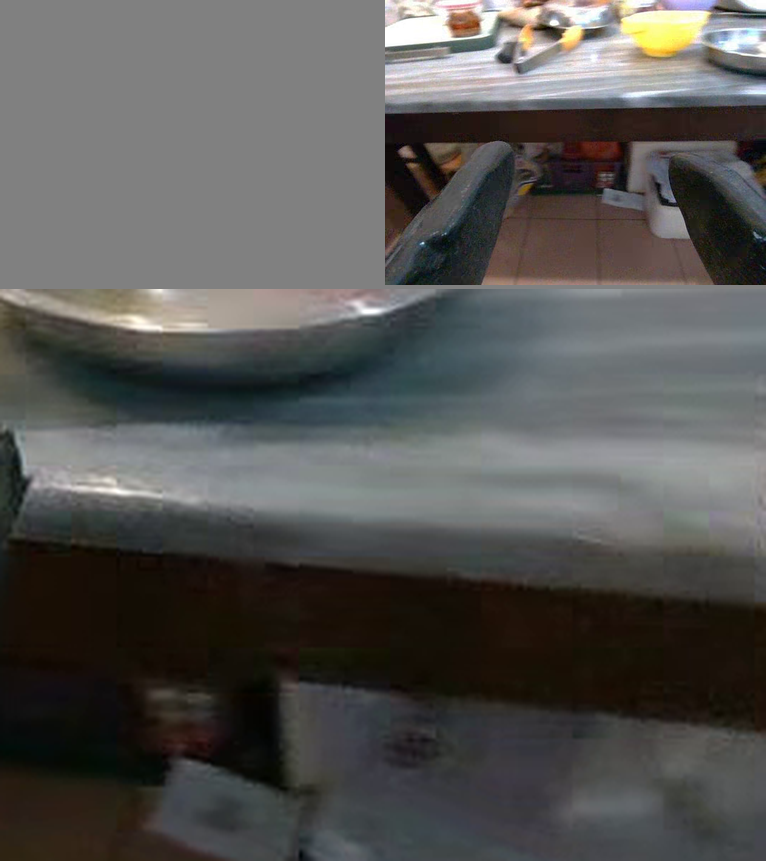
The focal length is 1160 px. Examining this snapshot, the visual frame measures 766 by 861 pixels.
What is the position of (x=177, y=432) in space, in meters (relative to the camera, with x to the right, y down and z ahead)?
(-0.052, -0.037, 0.291)

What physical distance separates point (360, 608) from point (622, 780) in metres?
0.56

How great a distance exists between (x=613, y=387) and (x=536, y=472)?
0.149ft

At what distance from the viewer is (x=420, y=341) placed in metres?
0.32

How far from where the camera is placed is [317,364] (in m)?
0.29

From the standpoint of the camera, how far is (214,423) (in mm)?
294

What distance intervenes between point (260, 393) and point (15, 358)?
0.07 m

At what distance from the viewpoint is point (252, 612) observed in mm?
281

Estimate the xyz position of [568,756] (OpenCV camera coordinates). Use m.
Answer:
(0.124, 0.119, 0.814)

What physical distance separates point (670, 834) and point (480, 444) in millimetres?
538

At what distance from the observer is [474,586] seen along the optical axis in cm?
26.7

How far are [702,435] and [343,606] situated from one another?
102 millimetres

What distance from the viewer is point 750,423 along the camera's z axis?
300 millimetres

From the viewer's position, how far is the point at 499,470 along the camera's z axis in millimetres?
285

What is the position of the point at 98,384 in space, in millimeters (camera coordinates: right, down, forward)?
(-77, -52, 306)

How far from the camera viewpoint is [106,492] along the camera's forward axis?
0.27 m

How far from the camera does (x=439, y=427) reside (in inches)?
11.68

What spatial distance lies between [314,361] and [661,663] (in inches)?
4.36
